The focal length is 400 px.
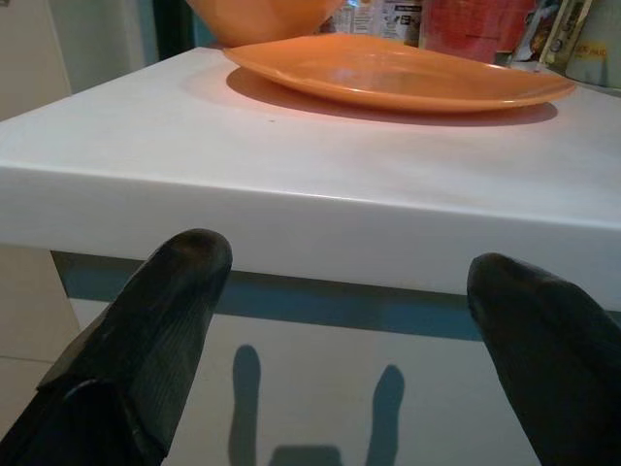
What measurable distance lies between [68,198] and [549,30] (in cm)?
57.5

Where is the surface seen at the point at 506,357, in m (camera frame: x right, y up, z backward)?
(0.040, -0.026, -0.083)

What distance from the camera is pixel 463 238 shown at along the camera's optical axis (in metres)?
0.13

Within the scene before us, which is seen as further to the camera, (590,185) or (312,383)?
(312,383)

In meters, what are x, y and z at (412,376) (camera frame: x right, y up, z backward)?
(0.049, -0.071, -0.199)

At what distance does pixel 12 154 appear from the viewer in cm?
13.4

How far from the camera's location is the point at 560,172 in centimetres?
16.7

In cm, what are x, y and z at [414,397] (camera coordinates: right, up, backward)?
(5.2, -8.6, -20.9)

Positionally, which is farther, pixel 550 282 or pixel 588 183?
pixel 588 183

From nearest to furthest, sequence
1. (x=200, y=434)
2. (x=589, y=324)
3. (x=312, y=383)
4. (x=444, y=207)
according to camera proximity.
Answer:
(x=589, y=324) < (x=444, y=207) < (x=312, y=383) < (x=200, y=434)

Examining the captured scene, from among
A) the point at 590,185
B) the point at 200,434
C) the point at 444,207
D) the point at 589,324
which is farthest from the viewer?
the point at 200,434

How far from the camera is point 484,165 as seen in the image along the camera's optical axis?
0.17 meters

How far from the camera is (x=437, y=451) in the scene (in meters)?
0.24

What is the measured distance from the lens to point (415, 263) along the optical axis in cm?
13.8

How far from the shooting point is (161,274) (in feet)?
0.25

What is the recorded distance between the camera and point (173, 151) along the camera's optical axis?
0.15m

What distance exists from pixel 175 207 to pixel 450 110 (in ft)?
0.51

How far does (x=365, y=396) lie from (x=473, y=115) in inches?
6.79

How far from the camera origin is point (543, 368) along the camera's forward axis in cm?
7.1

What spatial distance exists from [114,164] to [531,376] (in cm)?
13.5

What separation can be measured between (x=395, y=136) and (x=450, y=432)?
167 millimetres

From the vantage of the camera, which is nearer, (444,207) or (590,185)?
(444,207)

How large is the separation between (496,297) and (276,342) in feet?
0.41
